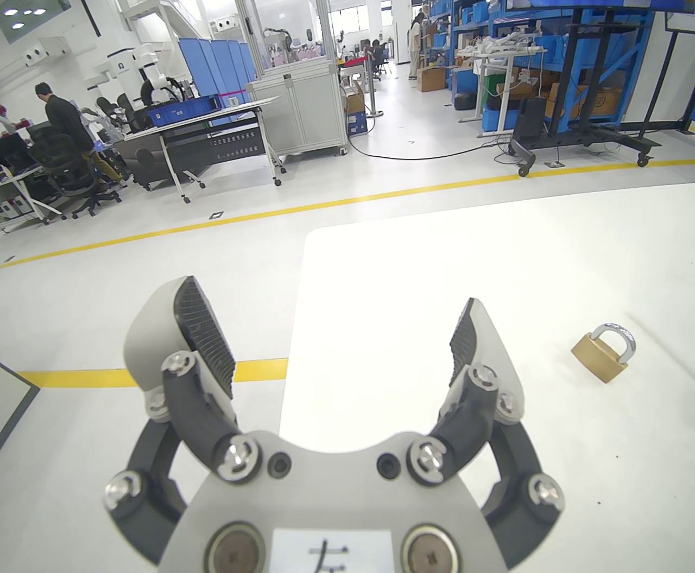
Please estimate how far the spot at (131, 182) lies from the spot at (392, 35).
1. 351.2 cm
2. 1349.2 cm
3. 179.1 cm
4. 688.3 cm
4.
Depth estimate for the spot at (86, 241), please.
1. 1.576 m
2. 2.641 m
2.
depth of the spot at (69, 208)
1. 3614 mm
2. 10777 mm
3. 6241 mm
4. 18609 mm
1.
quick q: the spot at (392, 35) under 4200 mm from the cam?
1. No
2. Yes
1.
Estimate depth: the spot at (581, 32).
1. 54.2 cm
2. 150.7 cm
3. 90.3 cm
2.
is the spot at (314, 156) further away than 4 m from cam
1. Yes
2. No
2.
